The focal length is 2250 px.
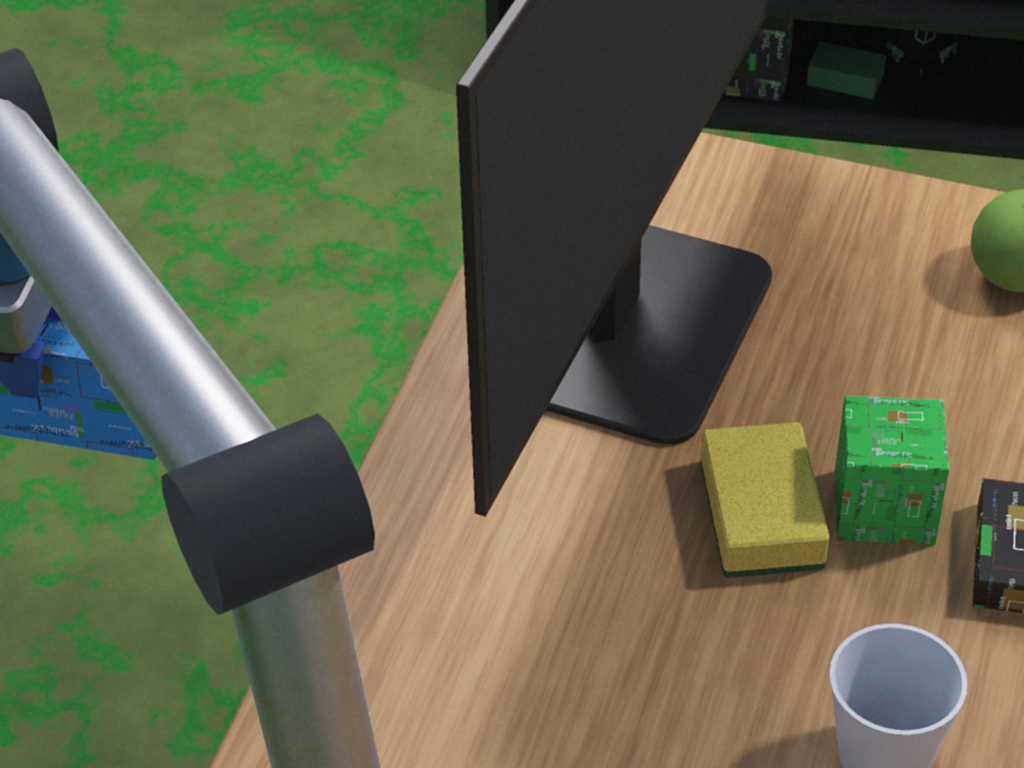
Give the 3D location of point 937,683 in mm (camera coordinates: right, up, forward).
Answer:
(278, -196, 1472)

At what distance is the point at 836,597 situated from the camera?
5.220 feet

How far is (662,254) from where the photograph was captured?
1824 millimetres

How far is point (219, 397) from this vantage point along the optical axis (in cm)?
114.0

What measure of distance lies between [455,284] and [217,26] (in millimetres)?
1408

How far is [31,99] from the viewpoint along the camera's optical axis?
56.43 inches

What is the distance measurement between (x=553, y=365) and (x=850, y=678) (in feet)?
0.977

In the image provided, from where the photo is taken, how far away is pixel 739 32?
1822mm

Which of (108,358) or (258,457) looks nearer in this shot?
(258,457)

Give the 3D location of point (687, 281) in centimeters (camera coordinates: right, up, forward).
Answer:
(14.0, 8.2, 180.2)

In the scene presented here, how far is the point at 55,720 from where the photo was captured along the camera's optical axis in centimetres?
231.3

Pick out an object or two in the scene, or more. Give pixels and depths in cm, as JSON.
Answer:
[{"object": "sponge", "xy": [763, 500], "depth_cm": 160.7}, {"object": "monitor", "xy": [579, 214], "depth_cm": 153.1}]

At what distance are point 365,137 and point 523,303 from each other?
1517 millimetres

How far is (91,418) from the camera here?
163.0 centimetres

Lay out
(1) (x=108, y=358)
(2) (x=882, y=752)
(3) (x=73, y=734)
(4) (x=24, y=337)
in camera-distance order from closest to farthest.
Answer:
(1) (x=108, y=358), (2) (x=882, y=752), (4) (x=24, y=337), (3) (x=73, y=734)

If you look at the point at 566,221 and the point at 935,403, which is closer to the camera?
the point at 566,221

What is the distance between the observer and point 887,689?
150.0 cm

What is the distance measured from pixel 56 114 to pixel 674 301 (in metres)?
1.438
